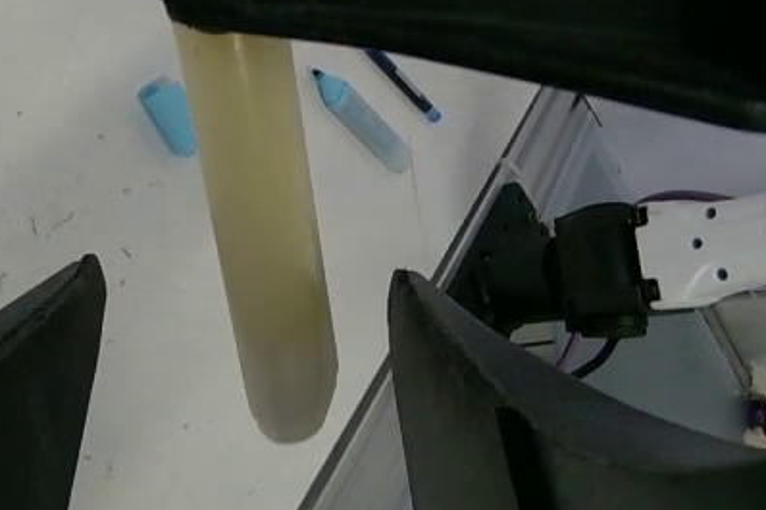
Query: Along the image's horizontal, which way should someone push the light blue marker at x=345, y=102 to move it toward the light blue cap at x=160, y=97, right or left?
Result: Left.
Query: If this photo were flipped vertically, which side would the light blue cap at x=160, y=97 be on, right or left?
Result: Left.
